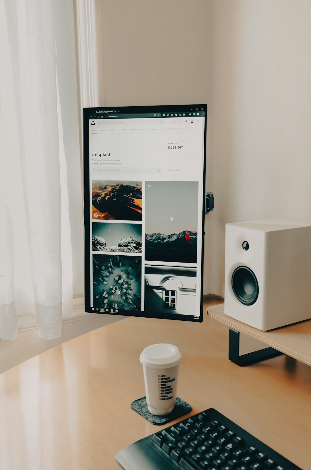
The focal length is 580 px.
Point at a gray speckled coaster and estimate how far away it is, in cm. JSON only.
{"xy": [160, 420], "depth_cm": 123.6}
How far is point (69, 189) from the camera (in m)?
1.833
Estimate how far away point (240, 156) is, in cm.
191.8
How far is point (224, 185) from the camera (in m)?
2.024
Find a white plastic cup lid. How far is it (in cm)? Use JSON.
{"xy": [160, 355], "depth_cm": 124.5}
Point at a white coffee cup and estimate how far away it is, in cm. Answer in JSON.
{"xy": [161, 377], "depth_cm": 123.0}
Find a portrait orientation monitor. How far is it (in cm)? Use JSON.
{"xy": [145, 209], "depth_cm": 153.2}
